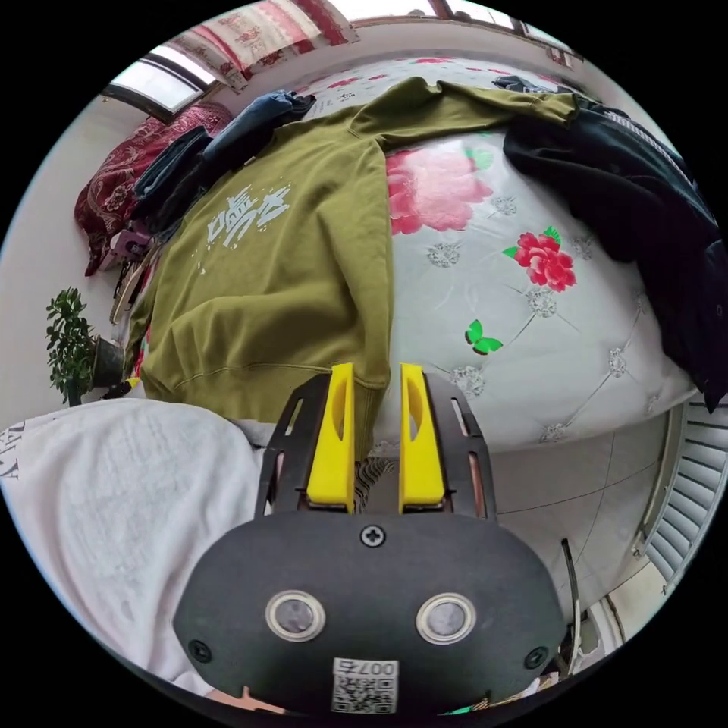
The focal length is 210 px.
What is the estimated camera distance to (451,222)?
22.0 cm

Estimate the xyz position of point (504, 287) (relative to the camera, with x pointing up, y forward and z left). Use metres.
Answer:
(0.092, 0.195, -0.154)

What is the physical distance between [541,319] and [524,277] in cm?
5.2

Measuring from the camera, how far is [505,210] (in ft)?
0.640

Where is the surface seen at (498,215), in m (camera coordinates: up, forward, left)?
(0.200, 0.199, -0.172)

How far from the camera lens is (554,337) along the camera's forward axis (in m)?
0.172

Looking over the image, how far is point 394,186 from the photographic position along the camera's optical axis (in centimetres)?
25.0

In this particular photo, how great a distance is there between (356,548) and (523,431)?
22.5 cm

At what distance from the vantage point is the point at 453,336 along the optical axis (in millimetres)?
208

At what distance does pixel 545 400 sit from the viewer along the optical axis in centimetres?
17.4

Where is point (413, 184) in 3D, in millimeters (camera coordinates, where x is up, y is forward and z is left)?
(278, 240, -73)

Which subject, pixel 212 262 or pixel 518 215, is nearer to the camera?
pixel 518 215

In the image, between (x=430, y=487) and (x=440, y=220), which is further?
(x=440, y=220)

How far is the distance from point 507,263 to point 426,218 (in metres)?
0.119

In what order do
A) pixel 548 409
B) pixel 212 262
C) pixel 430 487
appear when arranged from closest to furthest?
1. pixel 430 487
2. pixel 548 409
3. pixel 212 262

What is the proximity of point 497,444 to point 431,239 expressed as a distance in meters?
0.251

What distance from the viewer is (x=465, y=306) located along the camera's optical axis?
20.8 cm

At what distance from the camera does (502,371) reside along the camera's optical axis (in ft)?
0.619

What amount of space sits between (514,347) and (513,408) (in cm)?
6.2

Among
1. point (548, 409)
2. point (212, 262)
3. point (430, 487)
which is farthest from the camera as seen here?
point (212, 262)

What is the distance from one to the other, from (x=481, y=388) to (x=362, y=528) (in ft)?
0.622

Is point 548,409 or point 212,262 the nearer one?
point 548,409

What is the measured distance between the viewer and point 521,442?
190 mm
